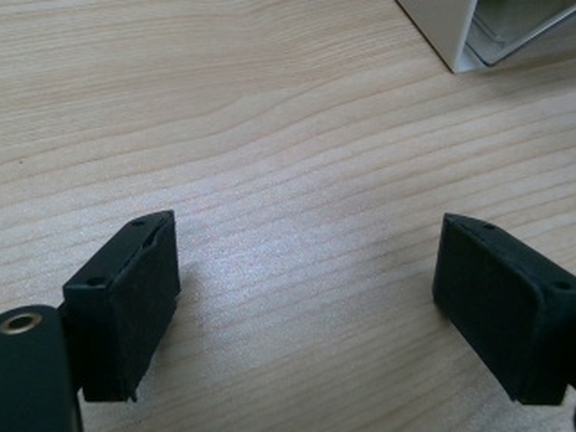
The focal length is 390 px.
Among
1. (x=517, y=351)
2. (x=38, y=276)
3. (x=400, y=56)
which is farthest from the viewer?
(x=400, y=56)

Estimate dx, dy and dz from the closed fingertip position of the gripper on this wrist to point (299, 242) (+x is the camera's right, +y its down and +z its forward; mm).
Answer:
(-1, 0, 1)

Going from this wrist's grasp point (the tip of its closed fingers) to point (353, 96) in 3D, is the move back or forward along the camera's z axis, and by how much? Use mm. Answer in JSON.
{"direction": "forward", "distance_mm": 30}

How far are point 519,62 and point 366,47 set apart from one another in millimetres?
59

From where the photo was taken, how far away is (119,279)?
0.065 meters

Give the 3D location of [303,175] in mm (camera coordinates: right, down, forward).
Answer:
(5, -13, 126)

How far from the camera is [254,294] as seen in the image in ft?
0.349

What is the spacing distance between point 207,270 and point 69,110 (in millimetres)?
80

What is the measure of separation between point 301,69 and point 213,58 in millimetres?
35

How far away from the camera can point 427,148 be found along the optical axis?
13.3 cm

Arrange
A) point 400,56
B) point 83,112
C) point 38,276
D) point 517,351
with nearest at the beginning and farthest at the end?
point 517,351
point 38,276
point 83,112
point 400,56

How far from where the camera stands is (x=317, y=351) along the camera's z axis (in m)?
0.100

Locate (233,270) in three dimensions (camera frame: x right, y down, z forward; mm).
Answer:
(-16, 15, 109)

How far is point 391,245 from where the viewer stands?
115mm

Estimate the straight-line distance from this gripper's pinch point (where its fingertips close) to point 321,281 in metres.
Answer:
0.013

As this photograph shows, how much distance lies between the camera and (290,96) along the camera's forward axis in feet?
0.467

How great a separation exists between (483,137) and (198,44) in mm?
112

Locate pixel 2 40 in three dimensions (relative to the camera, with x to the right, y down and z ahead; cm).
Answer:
(-11.5, -7.0, 15.0)

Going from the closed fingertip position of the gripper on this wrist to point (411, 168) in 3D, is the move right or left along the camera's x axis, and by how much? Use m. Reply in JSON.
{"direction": "right", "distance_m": 0.036}

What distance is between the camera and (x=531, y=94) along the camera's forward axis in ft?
0.483

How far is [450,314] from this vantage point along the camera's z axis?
9.6 cm

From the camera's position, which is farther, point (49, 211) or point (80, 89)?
point (80, 89)

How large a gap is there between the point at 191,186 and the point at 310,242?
41mm

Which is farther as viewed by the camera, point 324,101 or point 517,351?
point 324,101

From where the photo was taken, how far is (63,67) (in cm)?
14.4

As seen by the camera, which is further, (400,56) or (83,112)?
(400,56)

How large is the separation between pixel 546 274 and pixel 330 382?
0.055m
